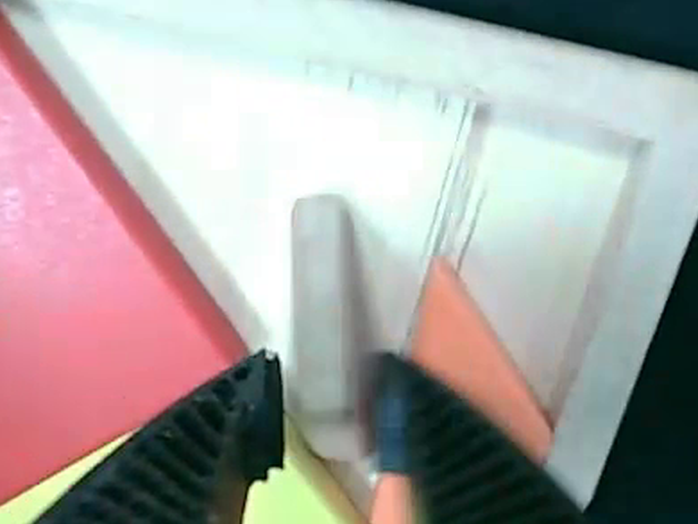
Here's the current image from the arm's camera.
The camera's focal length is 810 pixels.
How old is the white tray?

I can't tell its age from the photo.

Need depth of the tray near x=319, y=25 from the camera. Use centimeters. Digits only.

12.0

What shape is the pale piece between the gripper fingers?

Long and narrow, like a bar

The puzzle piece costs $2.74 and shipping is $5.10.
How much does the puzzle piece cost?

The puzzle piece costs $2.74.

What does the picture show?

Two black ridged gripper fingers reach toward a pale, elongated block in a white frame or tray, with pinkish-red, orange and yellow-green pieces around it.

